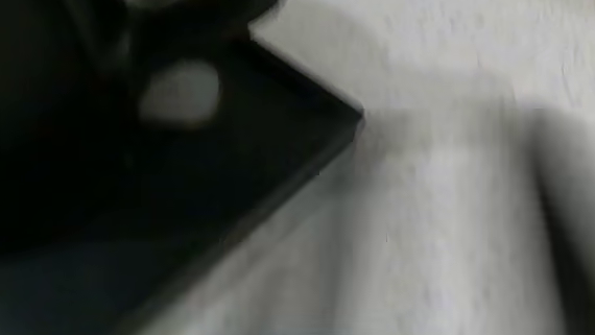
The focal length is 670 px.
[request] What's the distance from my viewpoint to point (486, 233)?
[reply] I'd estimate 24.3 centimeters.
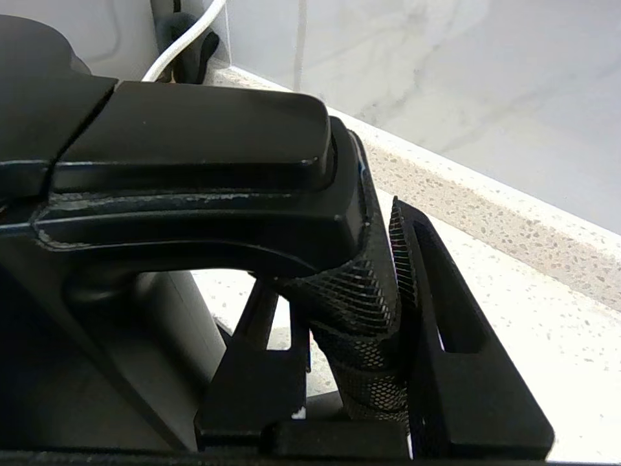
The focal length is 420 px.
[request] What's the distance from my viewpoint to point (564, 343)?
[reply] I'd estimate 26.9 centimeters.
